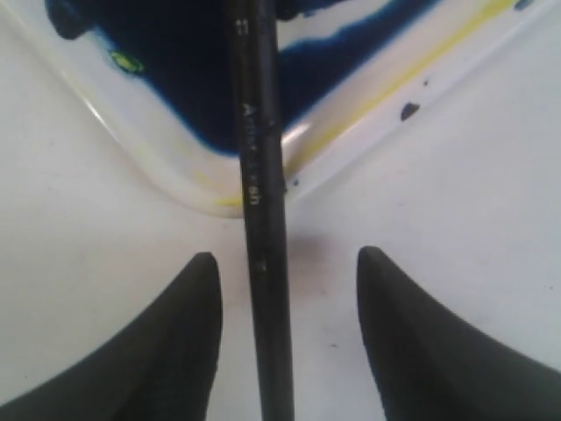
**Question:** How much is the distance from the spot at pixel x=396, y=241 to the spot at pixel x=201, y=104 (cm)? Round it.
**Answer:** 8

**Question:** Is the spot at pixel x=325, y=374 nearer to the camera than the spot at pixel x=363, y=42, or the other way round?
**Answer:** spot at pixel x=363, y=42

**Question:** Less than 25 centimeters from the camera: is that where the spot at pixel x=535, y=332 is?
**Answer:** Yes.

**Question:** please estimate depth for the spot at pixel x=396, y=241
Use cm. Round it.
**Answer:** 14

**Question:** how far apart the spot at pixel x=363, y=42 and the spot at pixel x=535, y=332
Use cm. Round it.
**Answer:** 11

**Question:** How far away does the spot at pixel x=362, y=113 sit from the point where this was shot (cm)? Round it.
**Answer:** 13

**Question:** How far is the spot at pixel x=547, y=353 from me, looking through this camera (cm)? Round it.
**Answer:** 14

